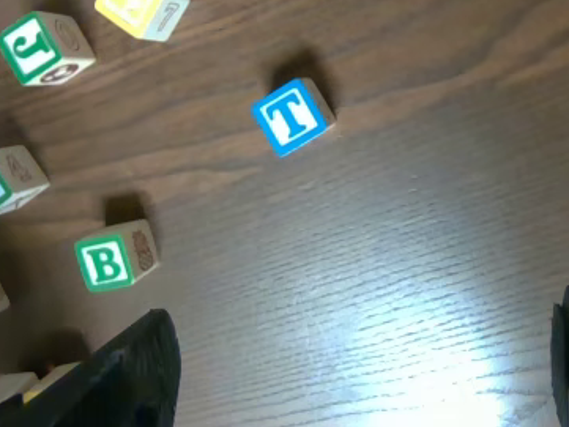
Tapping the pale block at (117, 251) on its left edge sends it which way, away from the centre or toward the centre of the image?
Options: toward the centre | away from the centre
toward the centre
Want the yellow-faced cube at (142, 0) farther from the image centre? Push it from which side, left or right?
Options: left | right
right
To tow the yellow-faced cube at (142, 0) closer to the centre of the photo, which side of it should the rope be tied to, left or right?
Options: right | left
right
